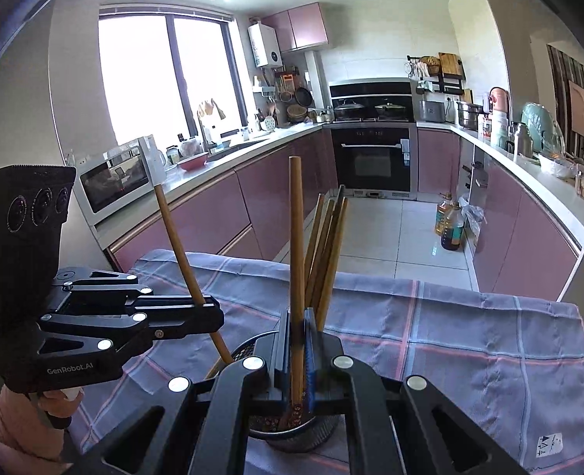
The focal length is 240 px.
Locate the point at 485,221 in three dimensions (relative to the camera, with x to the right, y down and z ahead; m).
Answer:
(1.068, -0.119, 0.998)

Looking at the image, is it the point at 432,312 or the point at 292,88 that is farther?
the point at 292,88

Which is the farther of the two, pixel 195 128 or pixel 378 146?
pixel 378 146

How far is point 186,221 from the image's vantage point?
0.90 metres

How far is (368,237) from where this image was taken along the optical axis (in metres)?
1.79

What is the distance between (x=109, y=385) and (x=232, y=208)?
1.00 meters

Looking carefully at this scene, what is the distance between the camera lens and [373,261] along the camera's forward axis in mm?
1529

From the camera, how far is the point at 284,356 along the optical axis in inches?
3.14

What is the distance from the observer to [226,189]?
3.628ft

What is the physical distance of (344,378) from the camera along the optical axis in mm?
68

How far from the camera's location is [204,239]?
99.4 centimetres

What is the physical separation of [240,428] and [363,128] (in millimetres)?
2368

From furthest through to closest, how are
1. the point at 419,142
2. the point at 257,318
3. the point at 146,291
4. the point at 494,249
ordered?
the point at 419,142, the point at 494,249, the point at 257,318, the point at 146,291

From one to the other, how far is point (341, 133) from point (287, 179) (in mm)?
913

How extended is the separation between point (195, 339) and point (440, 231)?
1.84 metres

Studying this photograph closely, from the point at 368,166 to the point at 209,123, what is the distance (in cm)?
153.0

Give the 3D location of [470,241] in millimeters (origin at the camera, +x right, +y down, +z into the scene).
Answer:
(1194, -2, 1264)

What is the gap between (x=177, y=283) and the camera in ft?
1.39

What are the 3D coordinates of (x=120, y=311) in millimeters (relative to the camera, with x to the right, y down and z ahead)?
(-111, 44, 118)

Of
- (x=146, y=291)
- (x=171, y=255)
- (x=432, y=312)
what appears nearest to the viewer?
(x=146, y=291)

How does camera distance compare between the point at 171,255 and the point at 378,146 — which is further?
the point at 378,146

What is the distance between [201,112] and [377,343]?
1.65 m

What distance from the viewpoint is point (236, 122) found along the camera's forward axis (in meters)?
2.14
